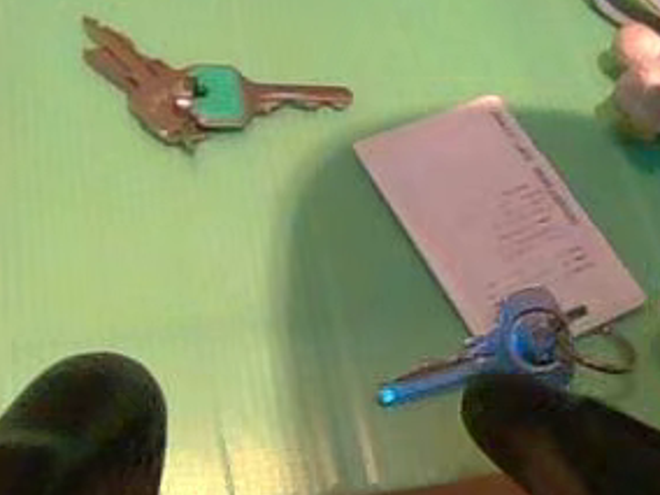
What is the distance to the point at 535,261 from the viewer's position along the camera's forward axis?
9.61 inches

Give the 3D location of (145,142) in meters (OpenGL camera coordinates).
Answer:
(-0.048, 0.027, -0.254)

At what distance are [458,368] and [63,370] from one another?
13.9 cm

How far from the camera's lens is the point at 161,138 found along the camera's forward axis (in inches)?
9.94

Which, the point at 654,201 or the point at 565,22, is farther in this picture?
the point at 565,22

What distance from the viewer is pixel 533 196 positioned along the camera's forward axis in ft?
0.841

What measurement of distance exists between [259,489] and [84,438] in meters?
0.132

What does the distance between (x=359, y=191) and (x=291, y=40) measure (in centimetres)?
5.5

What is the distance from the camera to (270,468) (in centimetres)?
21.0

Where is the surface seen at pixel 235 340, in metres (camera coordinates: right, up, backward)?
(-0.022, -0.023, -0.226)

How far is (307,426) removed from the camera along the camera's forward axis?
0.216 m

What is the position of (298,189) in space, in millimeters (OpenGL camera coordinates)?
(-8, 15, -252)

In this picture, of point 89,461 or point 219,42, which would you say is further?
point 219,42

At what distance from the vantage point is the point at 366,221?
24.8 centimetres

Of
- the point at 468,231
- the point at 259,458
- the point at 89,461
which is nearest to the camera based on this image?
the point at 89,461

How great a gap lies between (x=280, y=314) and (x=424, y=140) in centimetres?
6.7

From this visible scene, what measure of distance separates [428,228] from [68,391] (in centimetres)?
16.4

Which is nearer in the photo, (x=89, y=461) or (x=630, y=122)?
(x=89, y=461)

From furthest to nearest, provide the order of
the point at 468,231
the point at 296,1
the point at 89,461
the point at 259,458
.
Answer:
the point at 296,1
the point at 468,231
the point at 259,458
the point at 89,461

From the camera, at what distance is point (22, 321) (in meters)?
0.222

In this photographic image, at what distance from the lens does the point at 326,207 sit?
0.249m

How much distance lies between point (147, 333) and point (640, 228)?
0.135m

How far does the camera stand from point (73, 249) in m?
0.234
